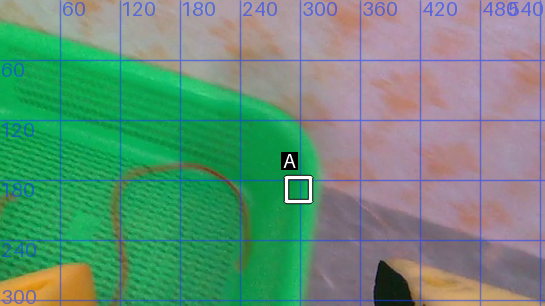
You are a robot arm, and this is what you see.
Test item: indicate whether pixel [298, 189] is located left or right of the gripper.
right
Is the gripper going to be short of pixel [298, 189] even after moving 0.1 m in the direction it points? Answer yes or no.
yes
